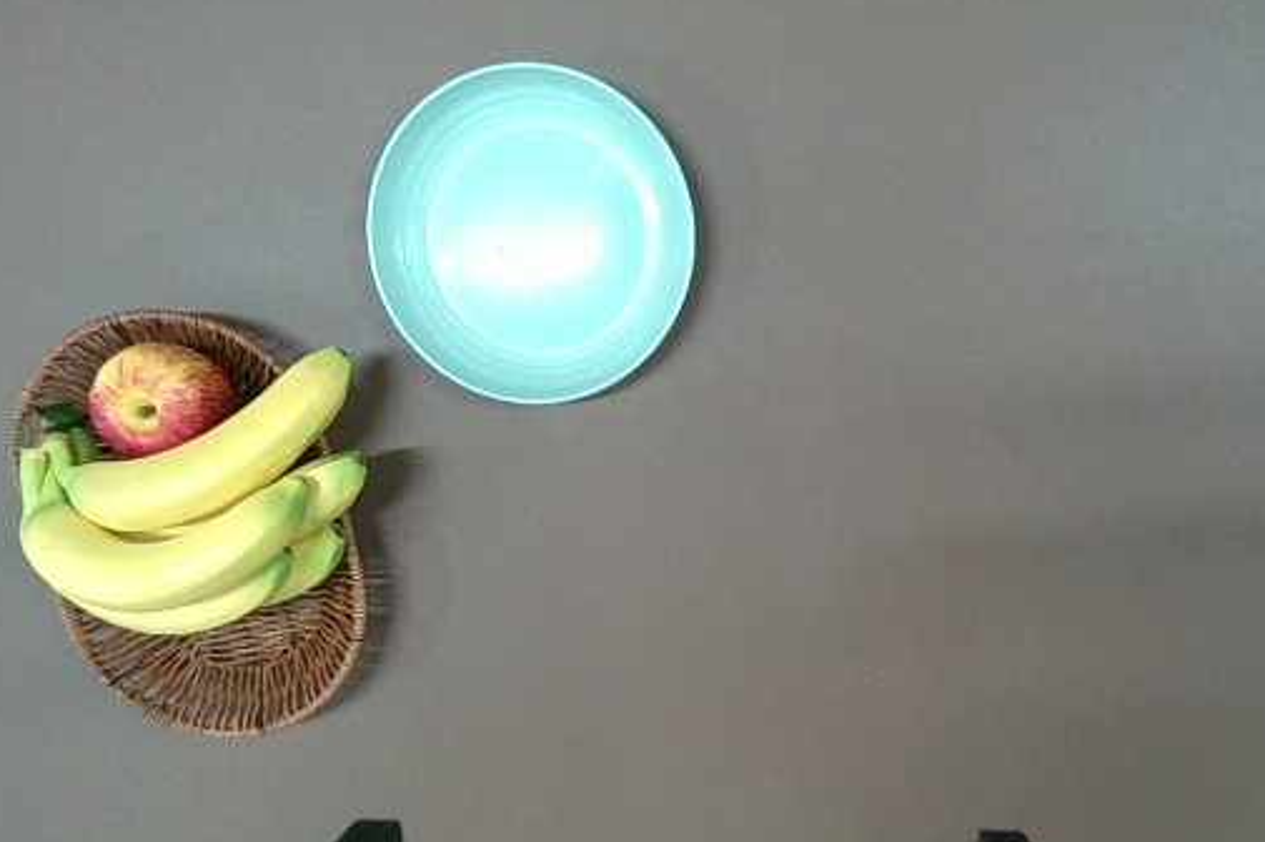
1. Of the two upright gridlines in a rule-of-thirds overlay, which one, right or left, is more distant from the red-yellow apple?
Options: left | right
right
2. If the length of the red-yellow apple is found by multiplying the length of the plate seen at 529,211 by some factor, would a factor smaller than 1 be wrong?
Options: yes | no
no
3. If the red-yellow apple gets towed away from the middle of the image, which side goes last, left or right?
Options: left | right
right
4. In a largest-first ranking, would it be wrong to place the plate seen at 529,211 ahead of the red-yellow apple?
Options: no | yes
no
